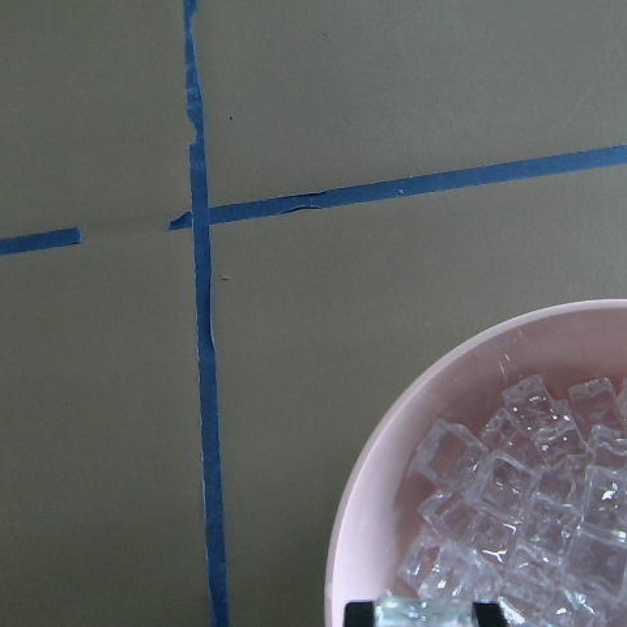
**Question:** Hey, how wide's the ice at (x=447, y=456)? Answer in a sentence.
**Answer:** I'd put it at 2.5 centimetres.

**Question:** Please report the distance between the lens and the ice at (x=447, y=456). Answer in a sentence.
**Answer:** The depth is 26.3 centimetres.

